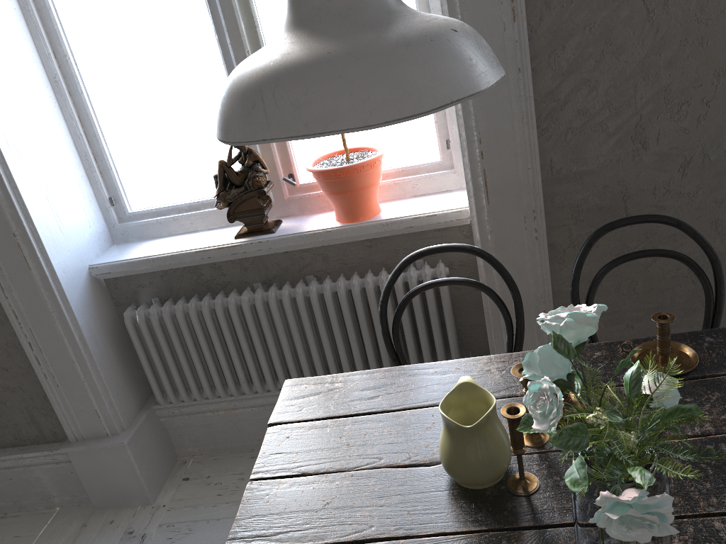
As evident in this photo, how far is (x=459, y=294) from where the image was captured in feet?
7.25

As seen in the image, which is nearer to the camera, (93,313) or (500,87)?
(500,87)

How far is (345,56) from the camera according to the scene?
2.16ft

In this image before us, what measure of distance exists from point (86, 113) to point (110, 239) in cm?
46

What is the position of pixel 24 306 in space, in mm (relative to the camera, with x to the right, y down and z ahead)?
(-1205, 113, 2070)

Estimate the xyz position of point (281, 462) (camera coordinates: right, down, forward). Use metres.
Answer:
(-0.23, 0.40, 1.32)

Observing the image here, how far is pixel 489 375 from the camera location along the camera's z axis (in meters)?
1.46

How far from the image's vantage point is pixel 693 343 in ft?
4.68

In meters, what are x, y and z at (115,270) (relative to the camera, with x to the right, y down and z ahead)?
(-0.96, -0.01, 2.20)

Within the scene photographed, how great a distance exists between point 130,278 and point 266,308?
1.70 ft

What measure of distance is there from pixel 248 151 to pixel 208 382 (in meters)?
0.87

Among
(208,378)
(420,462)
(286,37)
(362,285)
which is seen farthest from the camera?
(208,378)

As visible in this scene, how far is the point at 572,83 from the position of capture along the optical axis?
1.68 meters

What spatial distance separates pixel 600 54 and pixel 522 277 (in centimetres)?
66

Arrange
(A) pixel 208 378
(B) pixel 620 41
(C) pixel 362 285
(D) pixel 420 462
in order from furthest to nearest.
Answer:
(A) pixel 208 378 → (C) pixel 362 285 → (B) pixel 620 41 → (D) pixel 420 462

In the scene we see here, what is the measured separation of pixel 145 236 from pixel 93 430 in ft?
2.40

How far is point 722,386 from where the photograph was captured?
1.28 metres

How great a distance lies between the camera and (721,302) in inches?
65.1

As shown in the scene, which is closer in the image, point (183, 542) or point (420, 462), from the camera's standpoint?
point (420, 462)

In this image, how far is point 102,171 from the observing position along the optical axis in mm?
2300

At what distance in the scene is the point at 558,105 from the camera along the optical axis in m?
1.71

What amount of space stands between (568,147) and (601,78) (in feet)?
0.65
